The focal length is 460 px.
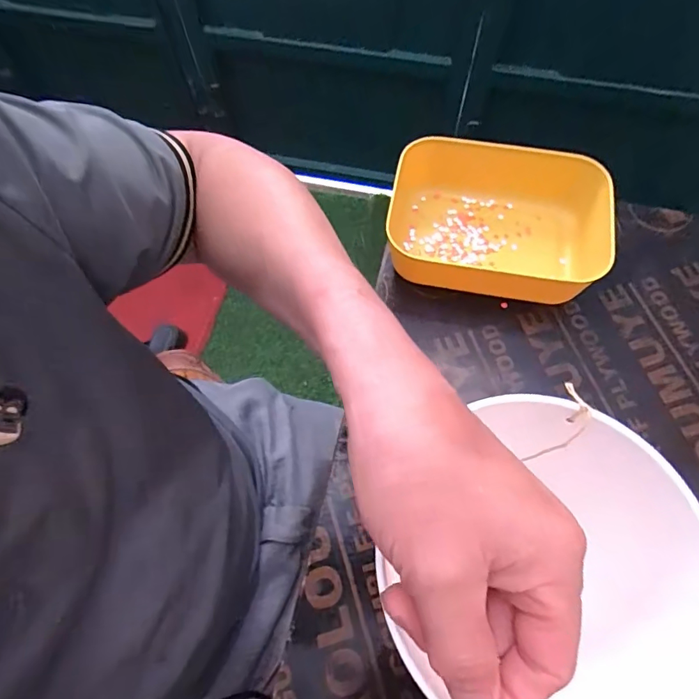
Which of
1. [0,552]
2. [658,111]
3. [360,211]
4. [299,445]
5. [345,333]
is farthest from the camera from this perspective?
[360,211]

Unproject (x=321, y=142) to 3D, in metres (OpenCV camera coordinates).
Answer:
(-0.087, -0.647, 1.445)

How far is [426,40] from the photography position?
3.519ft

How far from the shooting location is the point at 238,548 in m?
0.456

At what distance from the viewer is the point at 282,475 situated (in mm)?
557

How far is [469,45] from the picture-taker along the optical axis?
1075mm

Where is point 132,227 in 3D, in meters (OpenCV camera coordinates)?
(-0.129, -0.072, 0.273)

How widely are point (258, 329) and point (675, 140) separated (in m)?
1.247

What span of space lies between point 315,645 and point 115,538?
0.160 meters

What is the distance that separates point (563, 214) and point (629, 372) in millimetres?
168

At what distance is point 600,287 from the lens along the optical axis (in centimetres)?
44.0

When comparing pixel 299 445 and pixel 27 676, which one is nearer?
pixel 27 676

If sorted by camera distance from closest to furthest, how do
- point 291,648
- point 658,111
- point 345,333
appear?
point 345,333
point 291,648
point 658,111

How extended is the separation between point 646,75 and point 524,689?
1.415 m

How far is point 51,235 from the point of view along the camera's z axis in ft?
0.768

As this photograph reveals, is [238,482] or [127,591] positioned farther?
[238,482]

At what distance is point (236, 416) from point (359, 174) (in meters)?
1.215

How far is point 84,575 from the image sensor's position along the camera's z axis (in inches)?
11.67

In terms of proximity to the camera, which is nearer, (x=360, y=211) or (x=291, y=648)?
(x=291, y=648)

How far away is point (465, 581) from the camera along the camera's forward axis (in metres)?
0.165

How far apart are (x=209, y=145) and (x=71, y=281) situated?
14.0 cm

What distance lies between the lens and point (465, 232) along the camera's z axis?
1.531 ft

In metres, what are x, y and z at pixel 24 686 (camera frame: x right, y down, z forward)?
(-0.177, 0.183, 0.251)
